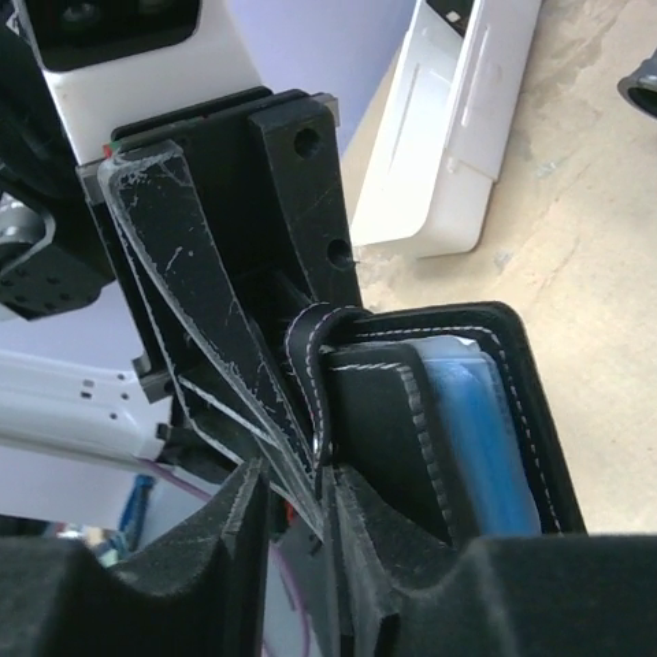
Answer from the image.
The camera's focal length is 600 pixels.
Find the left/right offset of the blue credit card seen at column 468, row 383 relative to the tips of the gripper. (in cm) Format: JSON Positive means right. Answer: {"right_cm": 3.1}
